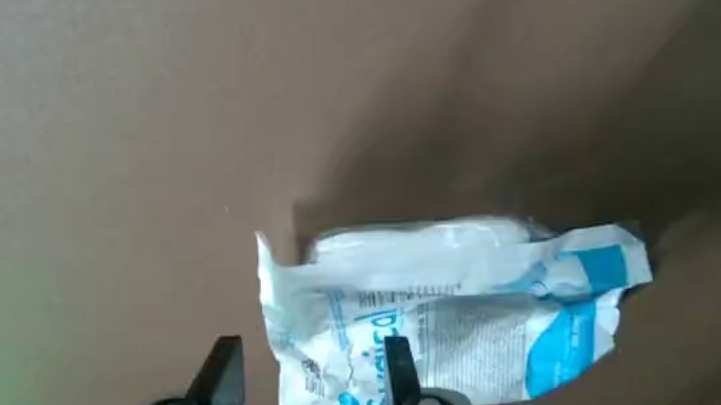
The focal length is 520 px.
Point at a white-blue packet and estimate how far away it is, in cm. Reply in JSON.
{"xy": [450, 313], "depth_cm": 15.7}
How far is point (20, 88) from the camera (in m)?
0.116
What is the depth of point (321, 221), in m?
0.150
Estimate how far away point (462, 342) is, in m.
0.164
